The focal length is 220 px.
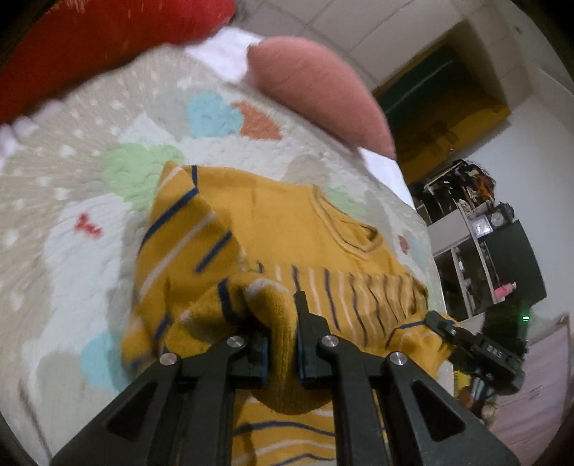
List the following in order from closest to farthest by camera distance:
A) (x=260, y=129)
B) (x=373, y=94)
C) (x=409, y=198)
(x=260, y=129)
(x=409, y=198)
(x=373, y=94)

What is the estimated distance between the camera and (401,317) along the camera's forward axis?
0.28 m

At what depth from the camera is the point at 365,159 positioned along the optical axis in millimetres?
587

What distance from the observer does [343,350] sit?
75 mm

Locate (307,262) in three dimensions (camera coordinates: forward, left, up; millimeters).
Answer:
(228, -24, -23)

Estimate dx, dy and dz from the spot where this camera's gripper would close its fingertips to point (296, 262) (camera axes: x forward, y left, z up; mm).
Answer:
(89, -13, 13)

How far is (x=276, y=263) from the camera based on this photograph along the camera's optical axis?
0.20m

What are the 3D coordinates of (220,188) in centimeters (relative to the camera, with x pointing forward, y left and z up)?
(21.3, 6.4, 5.3)

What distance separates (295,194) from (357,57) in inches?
77.69

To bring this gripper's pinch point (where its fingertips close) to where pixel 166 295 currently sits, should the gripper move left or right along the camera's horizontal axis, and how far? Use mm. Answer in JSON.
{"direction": "left", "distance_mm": 71}

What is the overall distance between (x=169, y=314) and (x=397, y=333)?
0.776 feet

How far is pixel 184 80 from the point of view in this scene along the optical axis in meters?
0.25

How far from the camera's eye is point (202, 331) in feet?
0.33

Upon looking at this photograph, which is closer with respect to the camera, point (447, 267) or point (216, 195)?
point (216, 195)

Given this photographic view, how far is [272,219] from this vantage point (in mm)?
232

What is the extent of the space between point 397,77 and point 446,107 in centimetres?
85.2

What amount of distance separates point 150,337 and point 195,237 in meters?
0.07

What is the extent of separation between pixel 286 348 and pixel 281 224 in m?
0.16

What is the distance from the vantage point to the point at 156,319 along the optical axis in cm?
11.1

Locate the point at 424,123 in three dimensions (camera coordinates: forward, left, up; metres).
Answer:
(2.276, -1.929, 1.605)

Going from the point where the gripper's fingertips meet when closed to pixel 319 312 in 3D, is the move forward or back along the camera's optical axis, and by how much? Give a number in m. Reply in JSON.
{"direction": "forward", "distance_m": 0.069}

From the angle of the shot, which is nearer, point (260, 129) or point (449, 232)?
point (260, 129)

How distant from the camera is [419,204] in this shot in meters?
2.10

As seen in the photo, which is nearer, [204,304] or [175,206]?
[204,304]

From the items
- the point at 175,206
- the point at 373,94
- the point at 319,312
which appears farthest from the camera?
the point at 373,94

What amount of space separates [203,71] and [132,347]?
0.41 m

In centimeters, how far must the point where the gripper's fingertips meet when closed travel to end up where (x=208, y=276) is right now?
4.7
